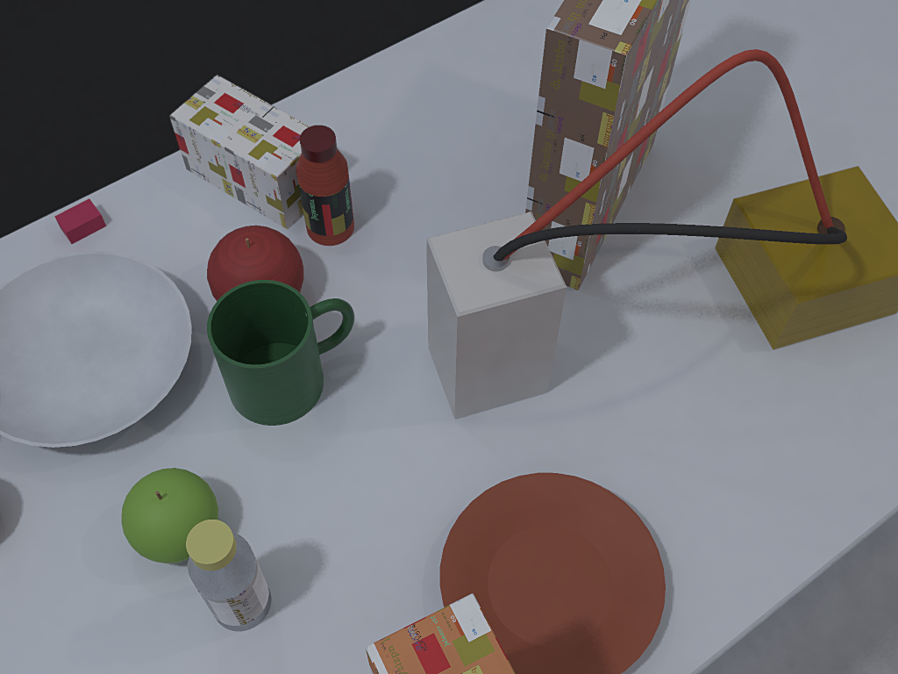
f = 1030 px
between the box @ (242,147) and the plate @ (558,574) which is further from camera
A. the plate
B. the box
-> B
The mug — how wide is it in reality?
A. 470 millimeters
B. 1014 millimeters
C. 218 millimeters
D. 101 millimeters
-> D
What's the minimum gripper opening that fits around the bottle @ (324,187)?
A. 42 millimeters
B. 68 millimeters
-> A
Estimate the distance between the camera and the bottle @ (324,187).
A. 1909 millimeters
B. 871 millimeters
-> B
For the log: distance between the bottle @ (324,187) and the plate @ (558,574)?
A. 179 millimeters
B. 766 millimeters
C. 370 millimeters
D. 86 millimeters
-> C
Checking: how far is the mug @ (267,337) from the box @ (242,147)?
A. 172 millimeters
B. 19 millimeters
C. 40 millimeters
D. 83 millimeters
-> A
